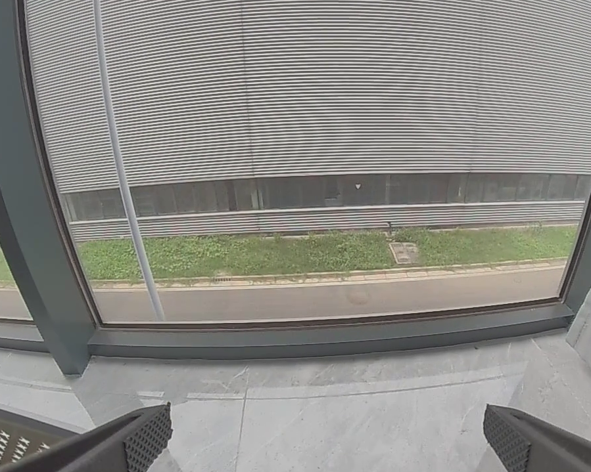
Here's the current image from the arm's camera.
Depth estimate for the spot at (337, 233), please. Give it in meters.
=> 0.809
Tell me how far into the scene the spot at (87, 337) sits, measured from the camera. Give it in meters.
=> 0.863
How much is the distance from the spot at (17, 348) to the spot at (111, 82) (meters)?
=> 0.859
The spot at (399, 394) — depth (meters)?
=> 0.730
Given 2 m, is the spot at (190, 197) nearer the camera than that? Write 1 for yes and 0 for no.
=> 1
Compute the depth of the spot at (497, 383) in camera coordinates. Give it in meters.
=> 0.717
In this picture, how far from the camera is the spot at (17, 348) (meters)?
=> 0.880
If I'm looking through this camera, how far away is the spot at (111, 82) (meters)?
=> 0.653
